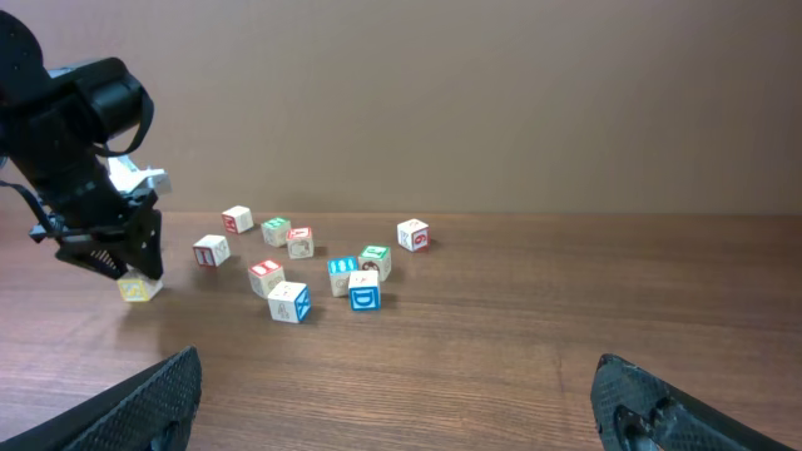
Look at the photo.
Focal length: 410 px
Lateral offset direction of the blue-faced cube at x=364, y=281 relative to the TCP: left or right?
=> Confirmed: left.
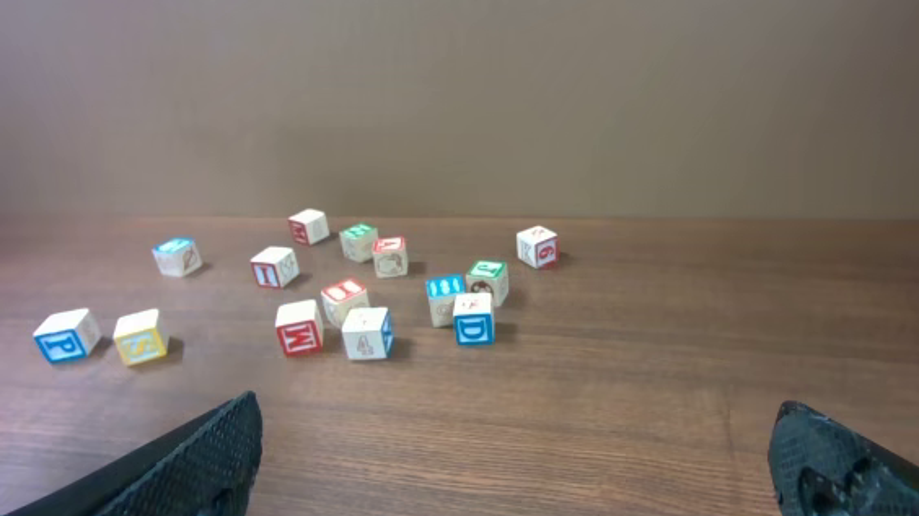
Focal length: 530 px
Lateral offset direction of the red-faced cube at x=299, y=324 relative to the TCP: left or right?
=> Confirmed: left.
